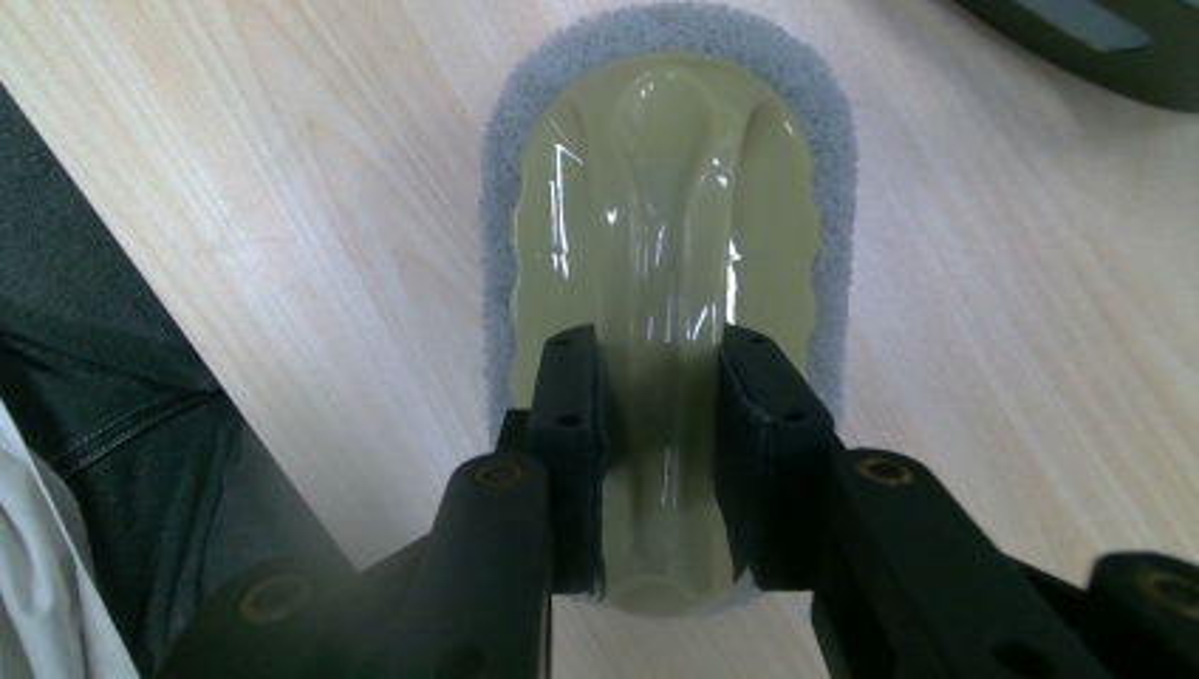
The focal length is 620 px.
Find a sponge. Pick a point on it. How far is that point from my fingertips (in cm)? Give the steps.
Where the fingertips would meet: at (646, 386), depth ≈ 11.2 cm
Sponge: at (739, 83), depth ≈ 9.9 cm
Forward = object depth - fingertip depth = 9.9 - 11.2 = -1.3 cm
Right of the fingertips ≈ 1.4 cm
Down from the fingertips ≈ -5.0 cm
Distance = sqrt(forward^2 + right^2 + down^2) = sqrt((-1.3)^2 + 1.4^2 + (-5.0)^2) = 5.4 cm
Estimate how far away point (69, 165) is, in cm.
17.5
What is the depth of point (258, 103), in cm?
16.7
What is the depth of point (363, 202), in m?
0.170
